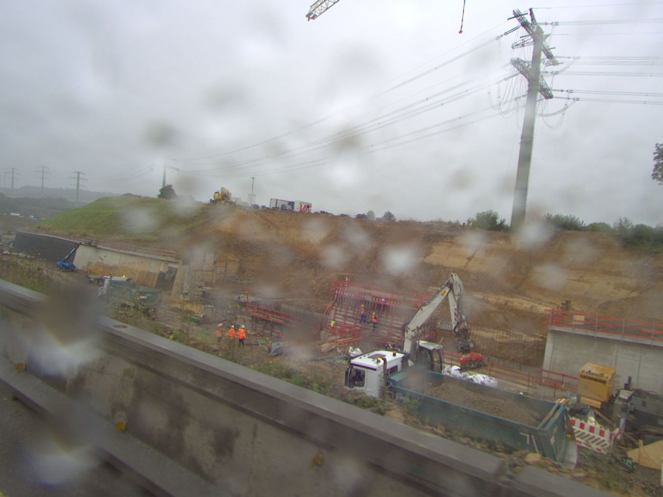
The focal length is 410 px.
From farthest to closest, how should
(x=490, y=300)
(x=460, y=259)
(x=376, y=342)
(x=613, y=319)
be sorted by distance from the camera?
(x=460, y=259) > (x=490, y=300) > (x=376, y=342) > (x=613, y=319)

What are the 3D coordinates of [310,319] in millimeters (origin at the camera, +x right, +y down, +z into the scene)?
(-1983, 6652, 39736)

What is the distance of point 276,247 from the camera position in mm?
73522

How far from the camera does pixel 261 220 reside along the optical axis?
257 feet

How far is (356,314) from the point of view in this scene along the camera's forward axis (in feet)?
129

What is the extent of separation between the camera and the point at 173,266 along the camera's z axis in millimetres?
62098

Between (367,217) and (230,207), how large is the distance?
26.6m

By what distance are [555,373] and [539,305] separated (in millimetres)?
17944

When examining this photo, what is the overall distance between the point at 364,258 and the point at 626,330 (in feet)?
136

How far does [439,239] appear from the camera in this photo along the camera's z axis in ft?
212

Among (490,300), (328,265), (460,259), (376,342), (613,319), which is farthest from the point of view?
(328,265)

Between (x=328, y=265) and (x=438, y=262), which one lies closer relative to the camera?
(x=438, y=262)

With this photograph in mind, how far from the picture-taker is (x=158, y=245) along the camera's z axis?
244 feet

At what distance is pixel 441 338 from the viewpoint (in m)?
39.9

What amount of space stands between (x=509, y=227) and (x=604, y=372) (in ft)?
182

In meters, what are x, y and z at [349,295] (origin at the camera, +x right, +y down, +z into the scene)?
(1.75, 4.39, 39.24)

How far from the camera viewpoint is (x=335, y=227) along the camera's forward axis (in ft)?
242

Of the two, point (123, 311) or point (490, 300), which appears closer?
point (123, 311)

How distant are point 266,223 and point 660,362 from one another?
63558mm

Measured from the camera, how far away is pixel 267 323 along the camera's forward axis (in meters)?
45.1

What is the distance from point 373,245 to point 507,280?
22.6 m

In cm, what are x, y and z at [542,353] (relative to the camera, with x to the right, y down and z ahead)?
(1840, 885, 3434)

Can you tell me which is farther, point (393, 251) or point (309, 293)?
point (393, 251)
